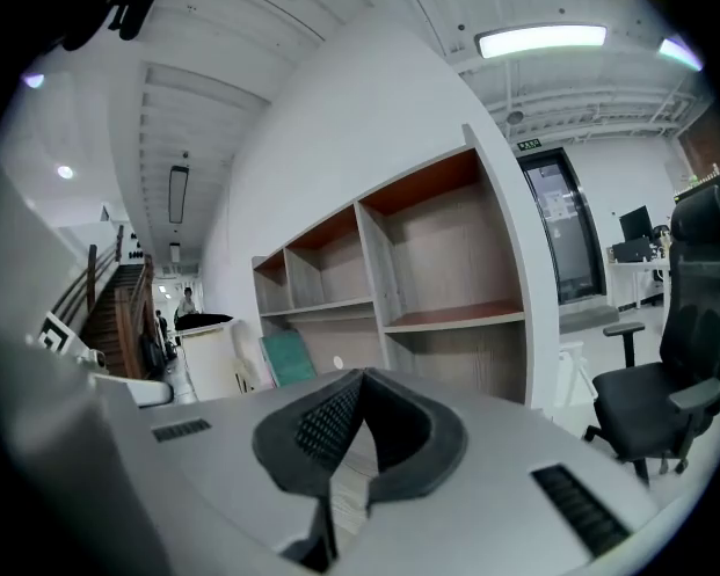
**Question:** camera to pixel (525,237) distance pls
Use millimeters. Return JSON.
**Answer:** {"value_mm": 257}

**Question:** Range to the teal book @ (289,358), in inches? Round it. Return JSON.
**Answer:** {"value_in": 27}

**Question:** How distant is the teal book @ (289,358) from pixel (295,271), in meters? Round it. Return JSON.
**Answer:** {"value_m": 0.38}

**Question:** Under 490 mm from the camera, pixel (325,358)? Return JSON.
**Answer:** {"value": false}

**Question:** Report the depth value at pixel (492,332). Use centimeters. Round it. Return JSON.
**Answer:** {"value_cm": 32}

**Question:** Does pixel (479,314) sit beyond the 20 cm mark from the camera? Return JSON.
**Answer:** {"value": true}

